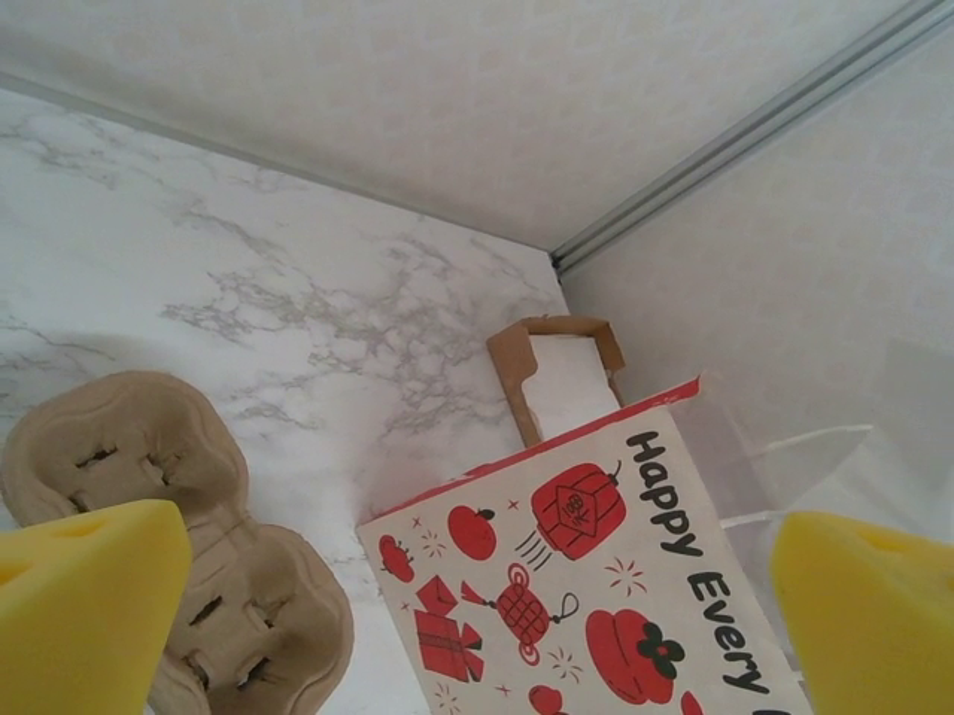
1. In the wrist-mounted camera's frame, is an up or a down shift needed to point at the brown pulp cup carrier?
down
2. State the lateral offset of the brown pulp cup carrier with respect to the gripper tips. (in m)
0.133 to the left
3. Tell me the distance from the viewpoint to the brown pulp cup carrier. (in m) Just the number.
0.352
